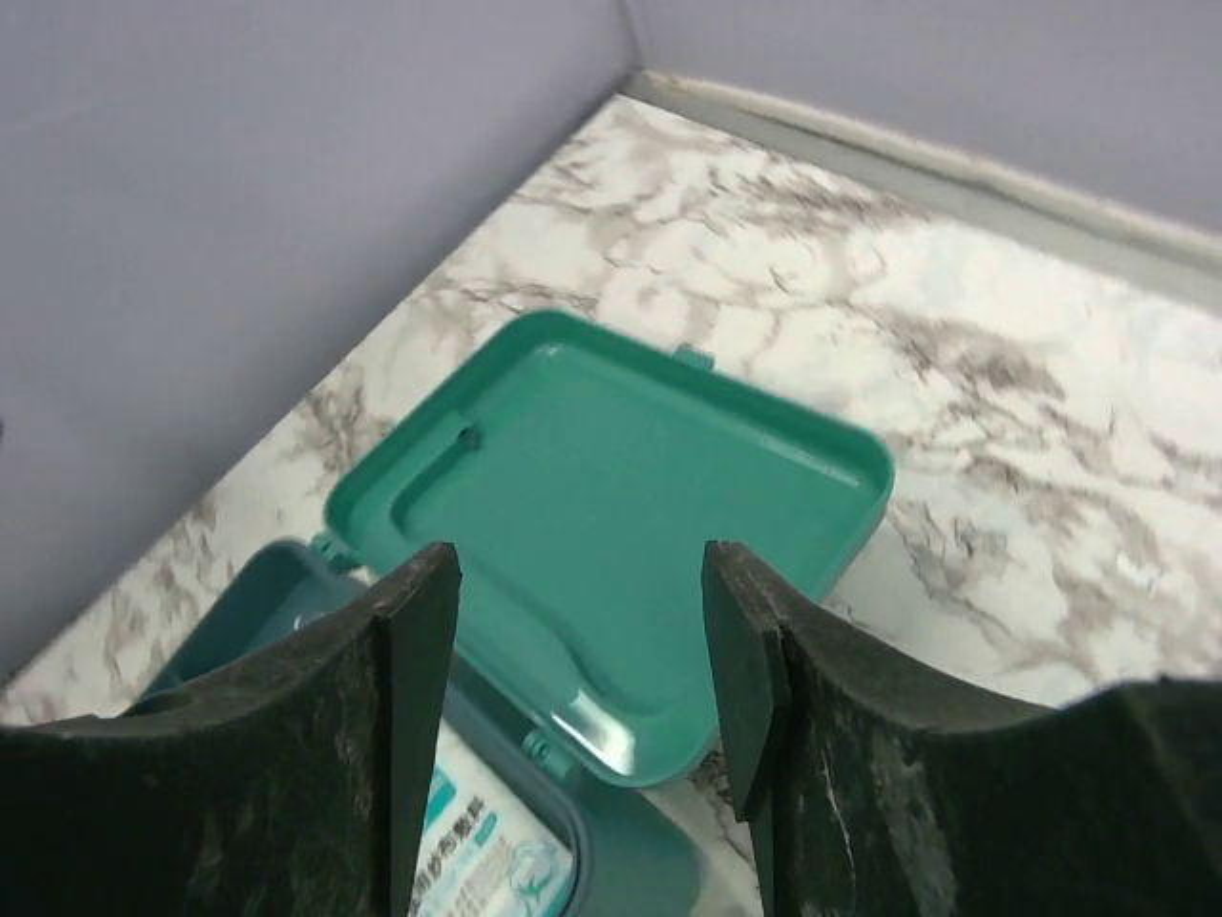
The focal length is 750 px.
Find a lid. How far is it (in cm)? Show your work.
Position in the image: (579, 457)
Opposite edges: (481, 672), (709, 368)
Span in pixels = sqrt((709 - 481)^2 + (672 - 368)^2) = 380 px
Actual span: about 16.1 cm
Distance = focal length * actual span / span in pixels = 750 * 16.1 / 380 = 31.8 cm
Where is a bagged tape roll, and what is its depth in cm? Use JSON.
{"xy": [489, 860], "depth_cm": 24.3}
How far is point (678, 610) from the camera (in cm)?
29.2
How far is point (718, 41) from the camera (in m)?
0.547
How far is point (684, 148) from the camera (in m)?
0.555
